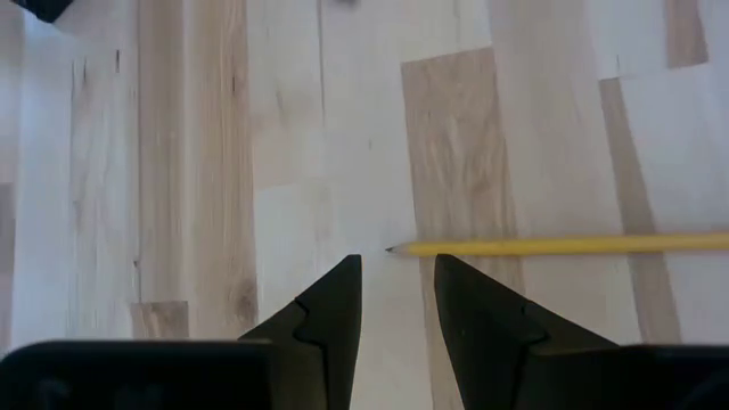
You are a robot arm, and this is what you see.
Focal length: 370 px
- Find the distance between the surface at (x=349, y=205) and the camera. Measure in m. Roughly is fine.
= 0.19
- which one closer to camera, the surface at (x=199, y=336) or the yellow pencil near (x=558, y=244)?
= yellow pencil near (x=558, y=244)
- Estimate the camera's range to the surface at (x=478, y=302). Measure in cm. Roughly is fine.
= 7
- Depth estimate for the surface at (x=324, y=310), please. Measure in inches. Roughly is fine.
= 3
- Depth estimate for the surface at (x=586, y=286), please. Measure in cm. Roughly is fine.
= 16
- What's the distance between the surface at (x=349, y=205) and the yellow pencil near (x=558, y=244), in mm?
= 99
